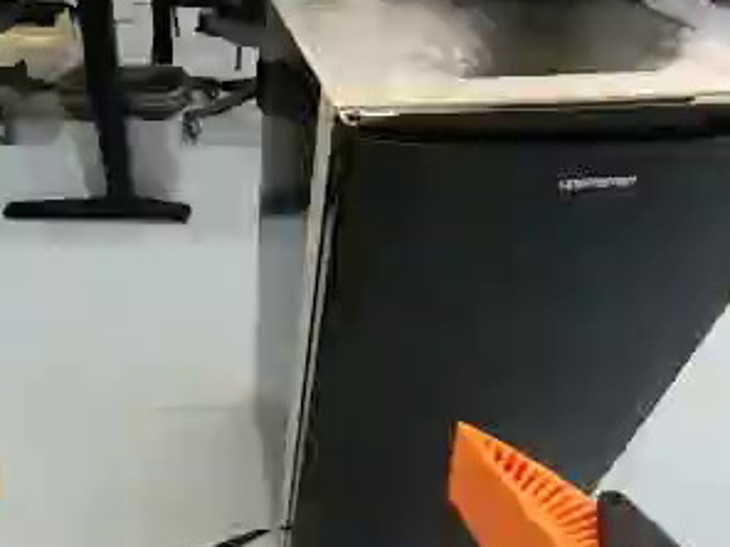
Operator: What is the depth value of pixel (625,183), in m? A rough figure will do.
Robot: 0.59 m
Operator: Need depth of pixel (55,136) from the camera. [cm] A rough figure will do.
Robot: 205 cm
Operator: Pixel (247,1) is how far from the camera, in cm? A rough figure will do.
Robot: 189 cm
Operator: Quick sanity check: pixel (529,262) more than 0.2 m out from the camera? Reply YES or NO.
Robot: YES
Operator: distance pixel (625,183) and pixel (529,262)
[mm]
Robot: 102 mm
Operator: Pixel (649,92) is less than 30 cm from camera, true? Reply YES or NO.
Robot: NO
